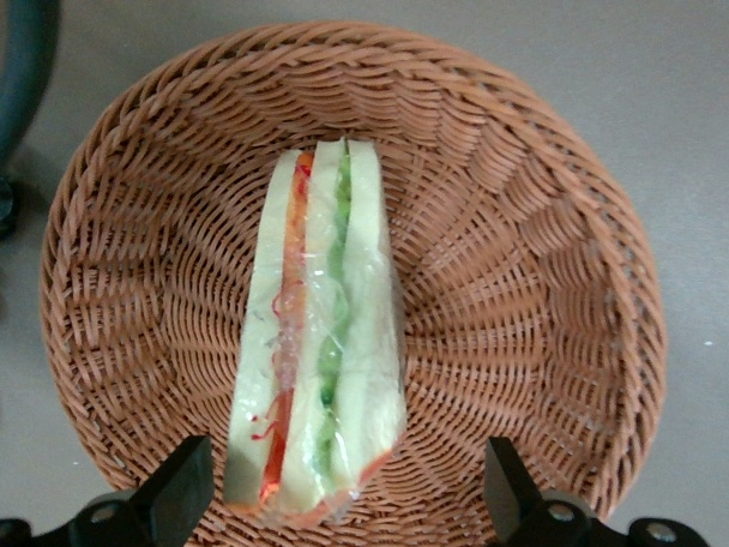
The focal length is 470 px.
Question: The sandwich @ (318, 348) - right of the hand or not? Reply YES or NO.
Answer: NO

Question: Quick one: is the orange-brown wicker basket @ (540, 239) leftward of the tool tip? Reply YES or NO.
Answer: NO

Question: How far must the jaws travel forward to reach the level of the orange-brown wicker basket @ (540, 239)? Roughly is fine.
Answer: Around 6 cm to go.

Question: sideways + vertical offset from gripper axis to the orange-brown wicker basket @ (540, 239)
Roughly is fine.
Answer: Go 8 cm right and 7 cm up.

